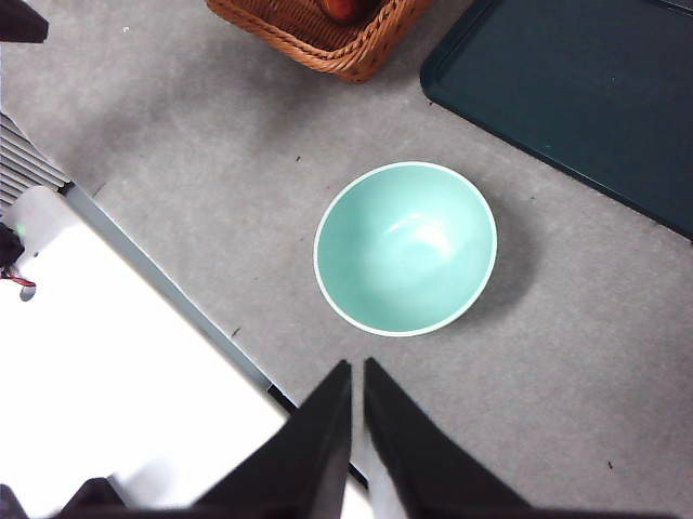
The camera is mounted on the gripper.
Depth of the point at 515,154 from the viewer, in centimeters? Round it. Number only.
37
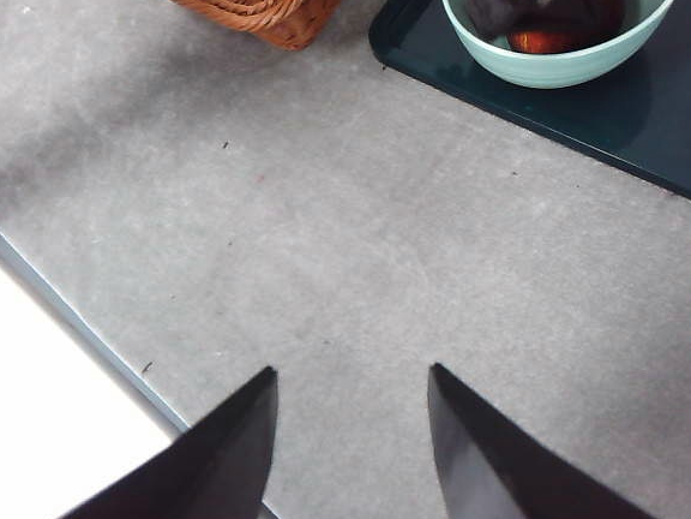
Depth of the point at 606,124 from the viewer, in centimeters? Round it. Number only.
30
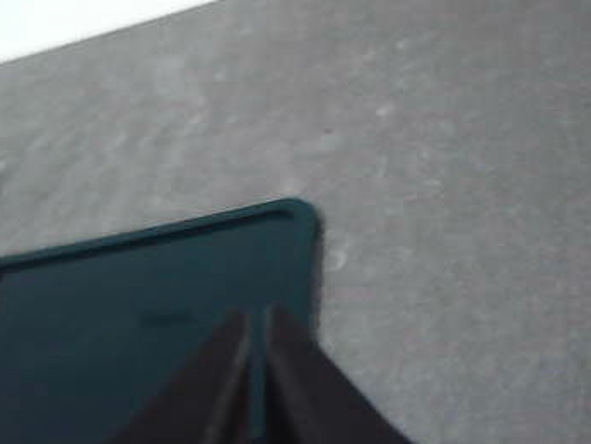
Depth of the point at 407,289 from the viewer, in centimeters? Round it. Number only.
39
